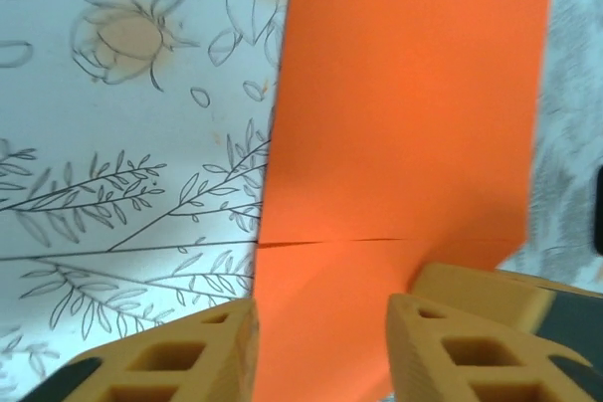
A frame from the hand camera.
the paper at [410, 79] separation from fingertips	91 millimeters
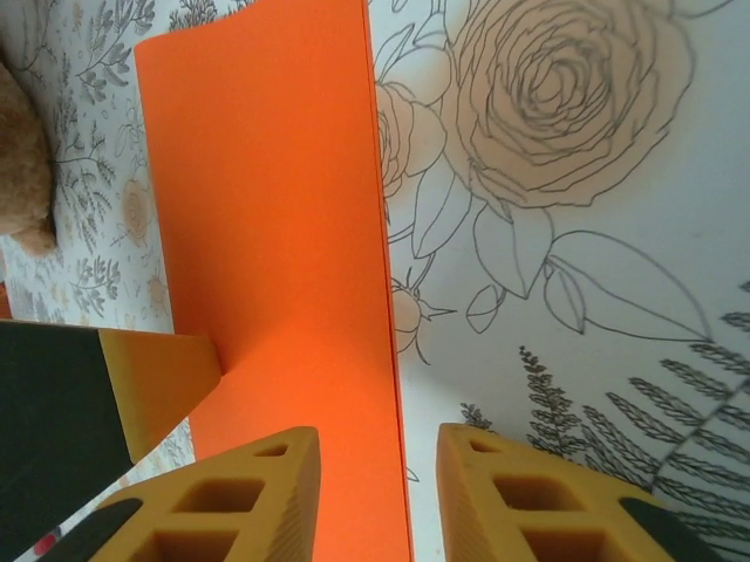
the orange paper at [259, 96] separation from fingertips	95 millimeters
